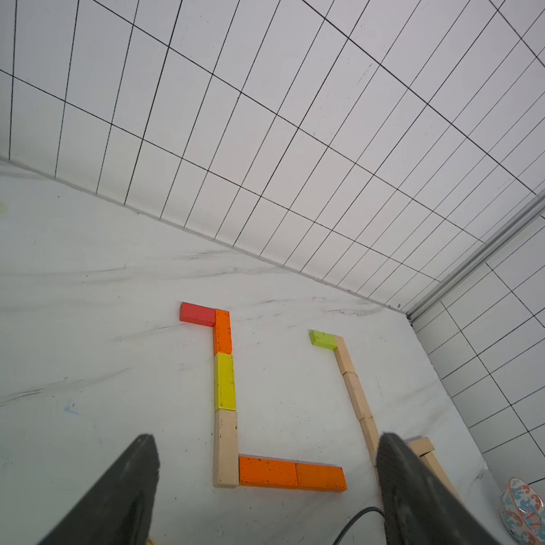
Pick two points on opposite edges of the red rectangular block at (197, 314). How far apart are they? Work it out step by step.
True size ≈ 6.2 cm
Endpoints: (180, 311), (215, 318)
Size in the image = √((215 - 180)² + (318 - 311)²) = 36 px
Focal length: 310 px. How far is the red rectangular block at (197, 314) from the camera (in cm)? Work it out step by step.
Depth = focal length × true size / size in the image = 310 × 6.2 / 36 = 53.4 cm
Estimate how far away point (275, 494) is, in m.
0.415
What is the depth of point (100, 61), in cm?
50.3
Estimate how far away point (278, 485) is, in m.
0.414
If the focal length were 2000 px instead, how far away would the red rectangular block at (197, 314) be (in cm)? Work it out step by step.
Depth = focal length × true size / size in the image = 2000 × 6.2 / 36 = 344.4 cm
